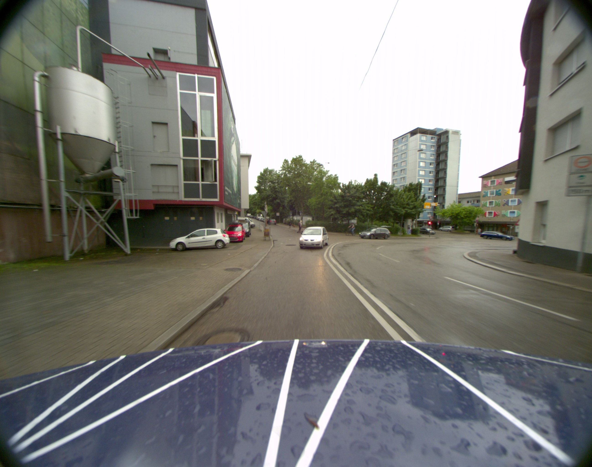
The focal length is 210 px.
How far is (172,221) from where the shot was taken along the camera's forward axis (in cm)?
1639

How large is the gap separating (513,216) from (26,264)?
78.5 metres

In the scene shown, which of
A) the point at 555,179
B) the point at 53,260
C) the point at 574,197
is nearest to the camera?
the point at 574,197

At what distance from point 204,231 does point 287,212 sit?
165 feet

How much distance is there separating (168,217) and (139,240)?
2.81 meters

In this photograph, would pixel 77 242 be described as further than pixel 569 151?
Yes

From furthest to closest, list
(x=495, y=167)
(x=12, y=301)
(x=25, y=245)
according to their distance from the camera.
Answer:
1. (x=495, y=167)
2. (x=25, y=245)
3. (x=12, y=301)

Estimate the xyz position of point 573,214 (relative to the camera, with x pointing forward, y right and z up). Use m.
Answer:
(7.73, 10.27, 0.80)

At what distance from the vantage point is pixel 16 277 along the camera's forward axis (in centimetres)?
723

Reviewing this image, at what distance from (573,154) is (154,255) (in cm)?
2038

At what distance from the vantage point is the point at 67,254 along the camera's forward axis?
10284mm

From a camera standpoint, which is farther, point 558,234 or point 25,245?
point 25,245

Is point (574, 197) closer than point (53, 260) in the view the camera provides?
Yes

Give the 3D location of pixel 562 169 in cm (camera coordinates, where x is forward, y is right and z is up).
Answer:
(831, 1060, 264)

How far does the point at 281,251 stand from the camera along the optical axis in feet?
46.5

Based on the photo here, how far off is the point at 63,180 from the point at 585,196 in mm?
24133

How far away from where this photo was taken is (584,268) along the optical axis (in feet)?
23.7

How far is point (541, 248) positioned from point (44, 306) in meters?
17.2

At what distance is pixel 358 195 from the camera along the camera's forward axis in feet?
113

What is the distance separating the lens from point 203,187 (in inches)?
618

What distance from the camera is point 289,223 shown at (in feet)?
182

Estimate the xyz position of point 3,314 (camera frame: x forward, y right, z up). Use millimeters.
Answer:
(3959, -5598, -1489)

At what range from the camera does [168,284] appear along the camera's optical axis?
6.08m
